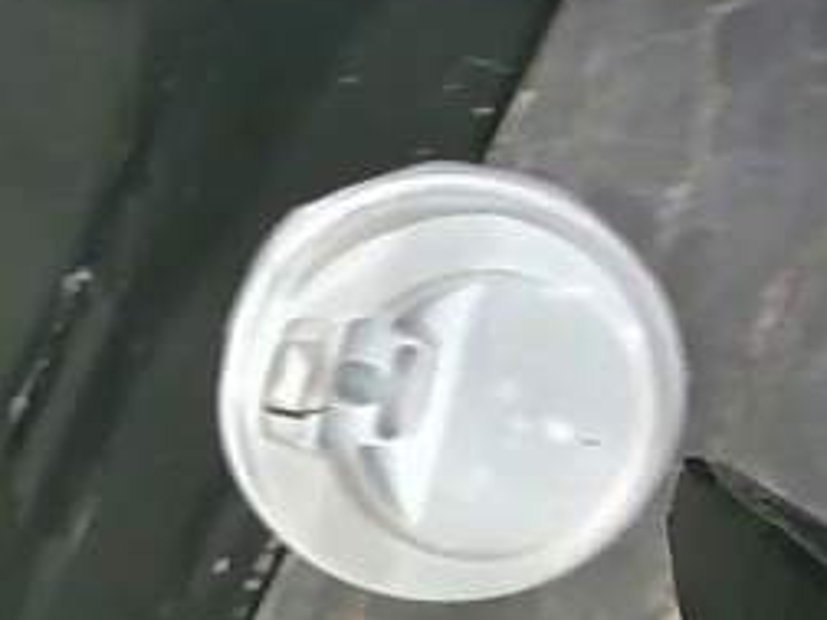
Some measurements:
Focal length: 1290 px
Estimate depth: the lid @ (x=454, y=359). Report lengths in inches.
~9.7 in
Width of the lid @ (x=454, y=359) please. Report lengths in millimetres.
~90 mm
